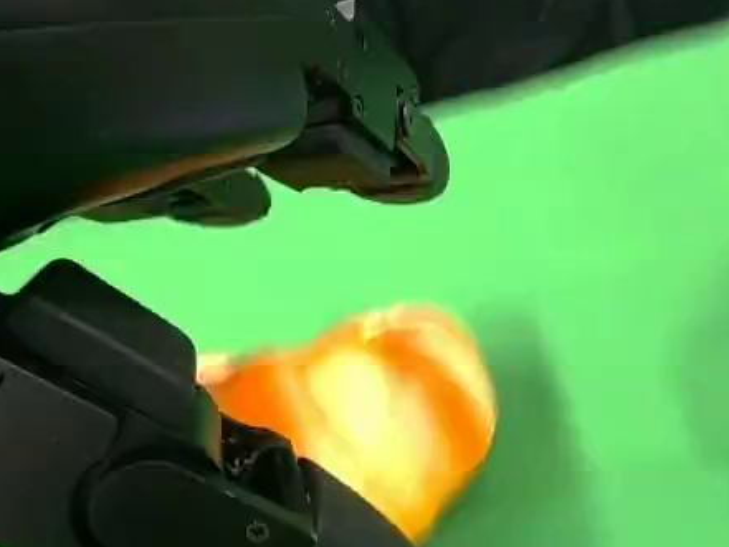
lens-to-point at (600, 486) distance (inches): 6.3
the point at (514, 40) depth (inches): 27.3
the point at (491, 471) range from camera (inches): 6.8
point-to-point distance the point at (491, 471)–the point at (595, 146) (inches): 8.6
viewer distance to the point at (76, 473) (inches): 3.1
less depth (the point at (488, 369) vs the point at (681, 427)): point at (681, 427)
